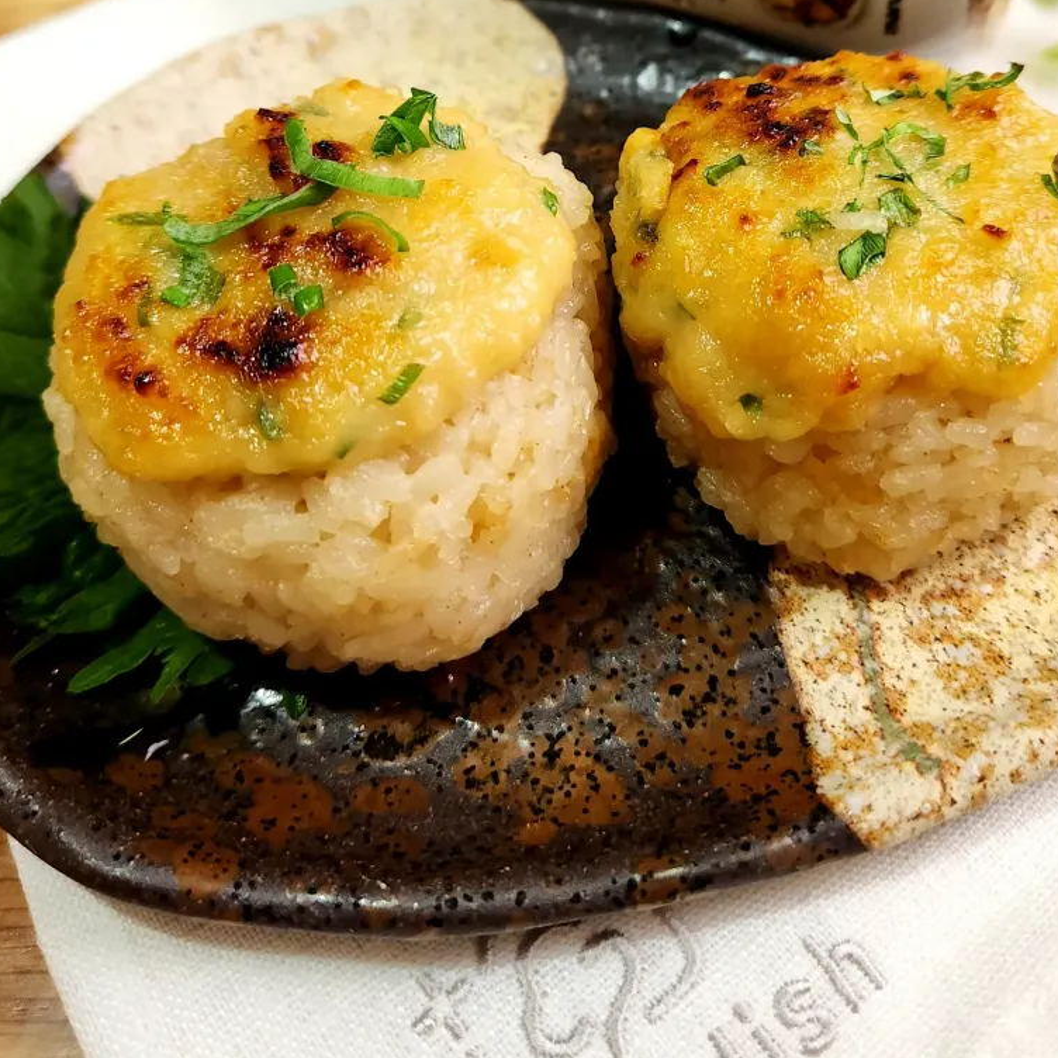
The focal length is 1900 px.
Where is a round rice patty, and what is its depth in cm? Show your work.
Pixel: (384, 515)
Opposite edges: (162, 600), (607, 415)
Span in the image = sqrt((607 - 162)^2 + (600 - 415)^2) = 482 px
Real span ≈ 5.6 cm
Distance = focal length * real span / span in the image = 1900 * 5.6 / 482 = 22.1 cm
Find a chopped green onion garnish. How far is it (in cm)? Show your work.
Pixel: (245, 214)
Opposite edges: (169, 237), (331, 189)
Span in the image = sqrt((331 - 169)^2 + (237 - 189)^2) = 169 px
Real span ≈ 2.0 cm
Distance = focal length * real span / span in the image = 1900 * 2.0 / 169 = 22.5 cm
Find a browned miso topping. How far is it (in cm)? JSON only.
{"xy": [854, 241], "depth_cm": 22.0}
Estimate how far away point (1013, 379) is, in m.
0.216
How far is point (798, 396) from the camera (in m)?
0.216
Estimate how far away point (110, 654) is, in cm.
23.1
